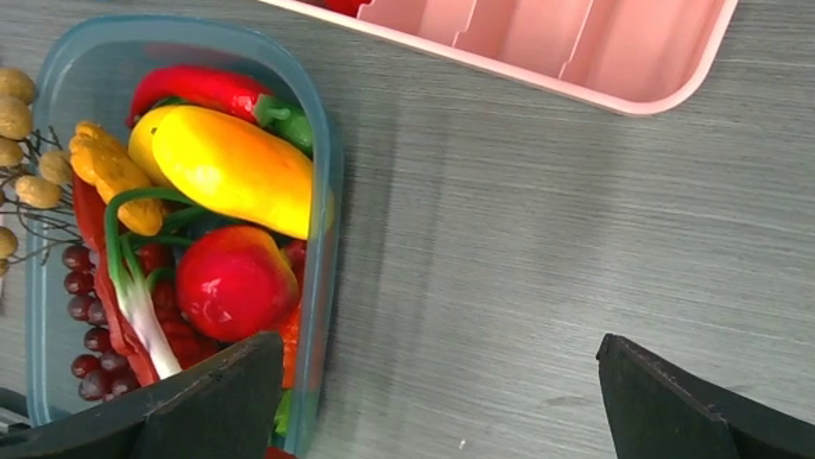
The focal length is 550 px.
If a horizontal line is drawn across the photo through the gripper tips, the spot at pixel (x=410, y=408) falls below it.
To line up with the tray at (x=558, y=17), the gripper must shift right.
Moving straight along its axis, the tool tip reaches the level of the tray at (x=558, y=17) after 25.9 cm.
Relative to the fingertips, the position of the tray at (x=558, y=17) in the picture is higher.
